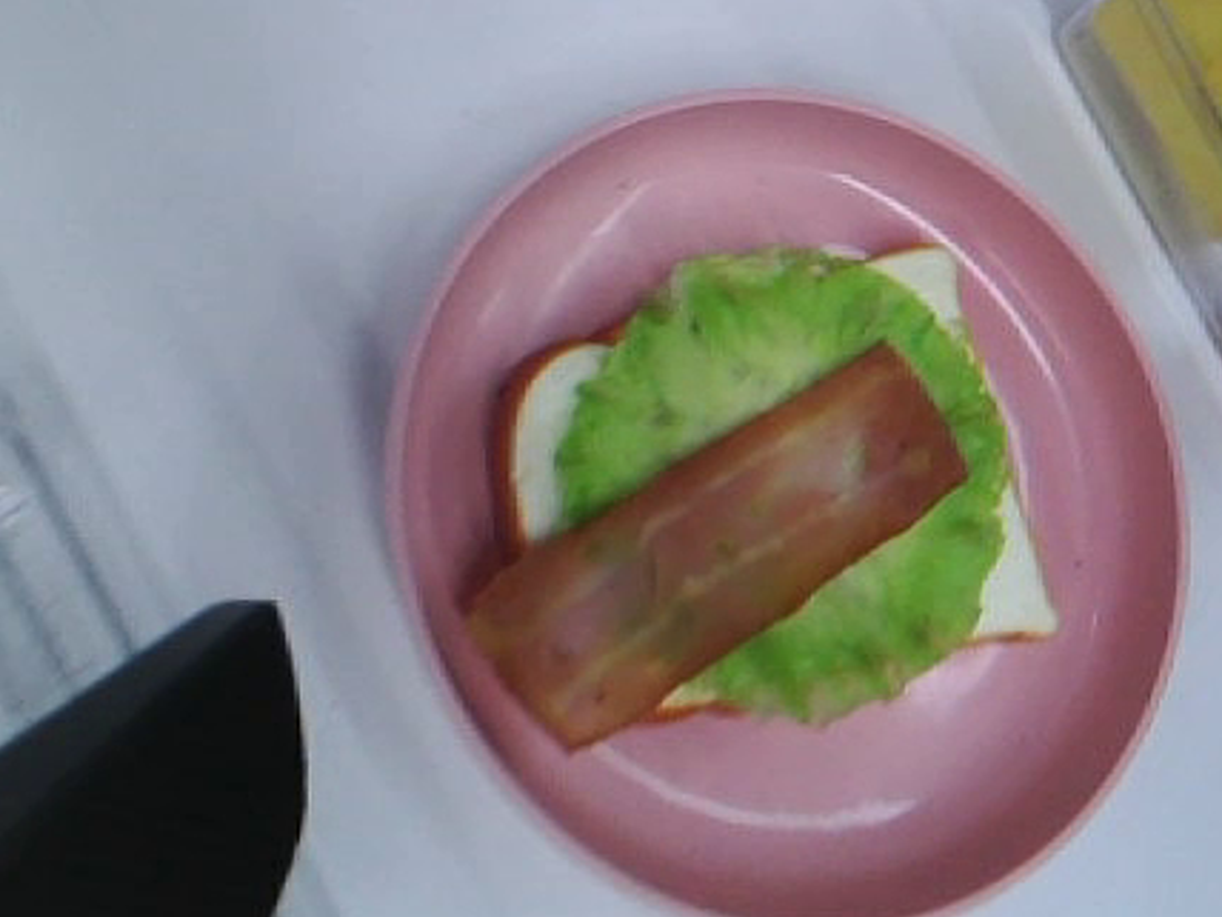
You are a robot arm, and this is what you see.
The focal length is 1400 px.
From the look of it, the pink plate located at (743, 867) is 0.336 m from the camera.
To grasp the bacon strip located at (726, 538), the gripper must open about 0.044 m.
The physical length of the bacon strip located at (726, 538) comes to roughly 0.123 m.
